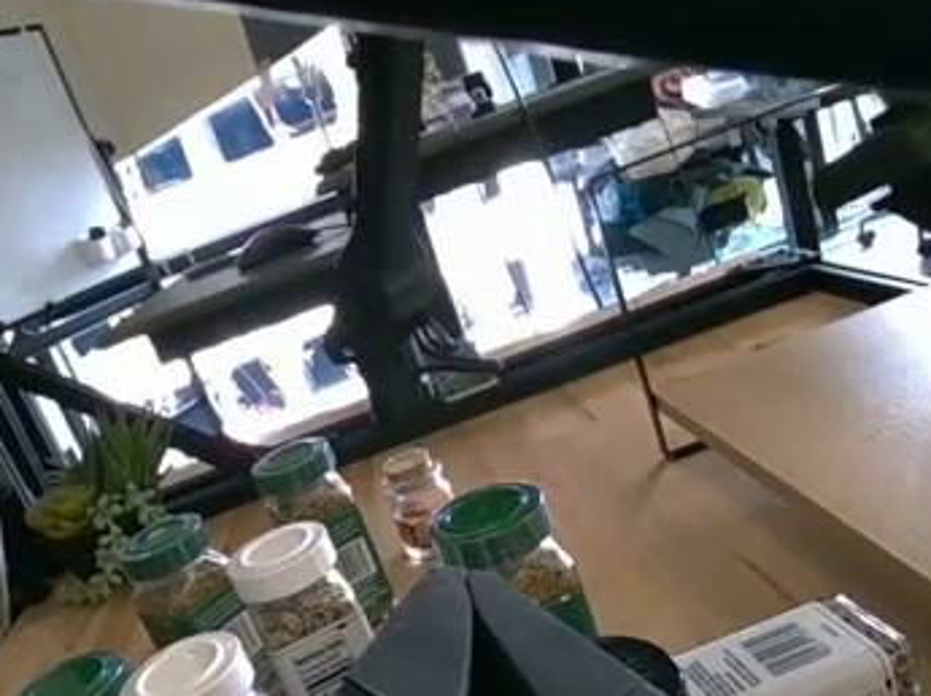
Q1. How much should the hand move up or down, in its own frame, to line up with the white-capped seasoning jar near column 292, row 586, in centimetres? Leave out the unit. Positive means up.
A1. -11.6

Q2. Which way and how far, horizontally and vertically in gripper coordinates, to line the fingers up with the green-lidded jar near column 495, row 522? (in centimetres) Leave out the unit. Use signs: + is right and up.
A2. (3.1, -7.8)

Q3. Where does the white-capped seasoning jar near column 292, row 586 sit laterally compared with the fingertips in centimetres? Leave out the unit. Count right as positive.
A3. -4.5

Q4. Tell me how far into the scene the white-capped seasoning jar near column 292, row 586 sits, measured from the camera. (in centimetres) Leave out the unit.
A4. 34.6

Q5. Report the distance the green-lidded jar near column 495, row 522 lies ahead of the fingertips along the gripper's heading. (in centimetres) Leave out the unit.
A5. 18.8

